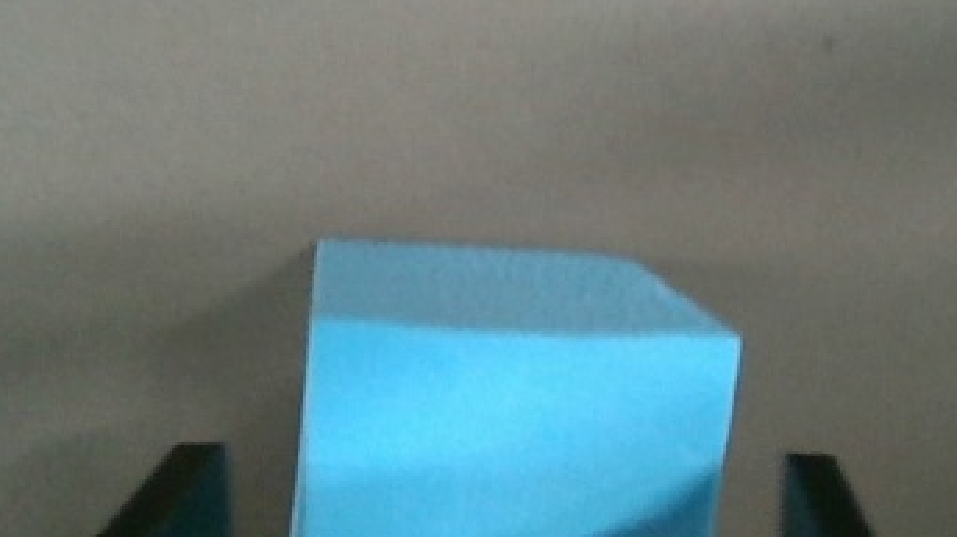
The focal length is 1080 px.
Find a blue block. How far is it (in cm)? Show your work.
Location: (513, 454)
Endpoints: (299, 497), (710, 533)
Size in pixels = sqrt((710 - 299)**2 + (533 - 497)**2) = 413 px
True size ~ 5.4 cm
Depth = focal length * true size / size in pixels = 1080 * 5.4 / 413 = 14.1 cm
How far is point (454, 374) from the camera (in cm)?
13.7
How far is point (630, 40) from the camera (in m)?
0.196
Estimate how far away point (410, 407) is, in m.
0.136
